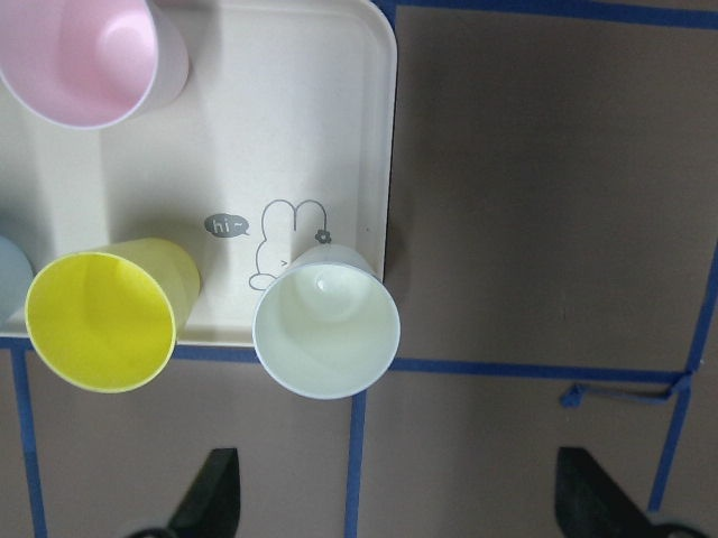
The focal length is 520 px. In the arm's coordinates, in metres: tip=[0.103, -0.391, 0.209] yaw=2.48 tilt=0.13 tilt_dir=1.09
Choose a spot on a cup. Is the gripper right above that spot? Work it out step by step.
Cup: pixel (108, 308)
Spot straight below the gripper: (380, 319)
Offset right in the picture ≈ -0.163 m
Offset up in the picture ≈ 0.000 m
Picture right, in the arm's axes = (cos(yaw), sin(yaw)) = (cos(2.48), sin(2.48)) = (-0.789, 0.614)
Picture up, in the arm's axes = (-sin(yaw), cos(yaw)) = (-0.614, -0.789)
Move = offset right × picture right + offset up × picture up = -0.163 × (-0.789, 0.614) + 0.000 × (-0.614, -0.789) = (0.129, -0.100) m
Goal = tip + move = (0.103, -0.391) + (0.129, -0.100) = (0.232, -0.491) m
Length of the move = √(0.129² + (-0.100)²) = 0.163 m
Lined up (within 0.02 m)? 0.163 ≥ 0.02, so no
